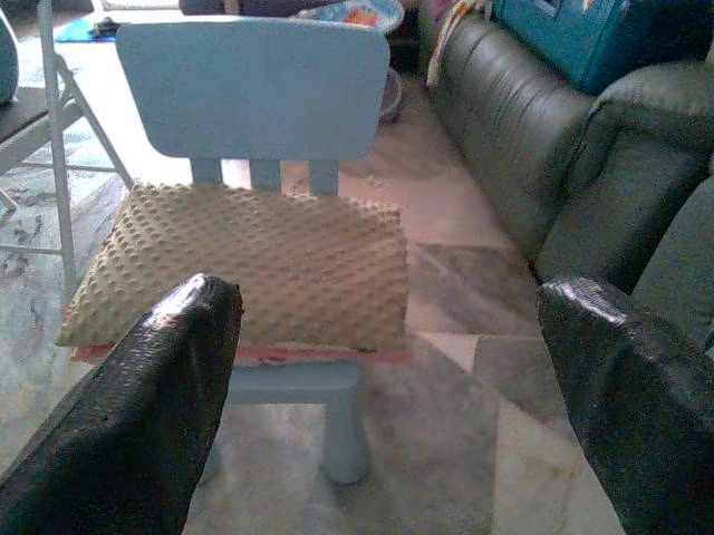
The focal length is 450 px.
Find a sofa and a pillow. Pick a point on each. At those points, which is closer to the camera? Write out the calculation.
Sofa: pixel (579, 167), depth ~ 87.9 cm
Pillow: pixel (245, 262), depth ~ 58.1 cm
Depths: 58.1 < 87.9
Answer: pillow
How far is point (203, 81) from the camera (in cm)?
61.1
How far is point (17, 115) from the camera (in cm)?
84.7
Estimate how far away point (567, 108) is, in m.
0.888
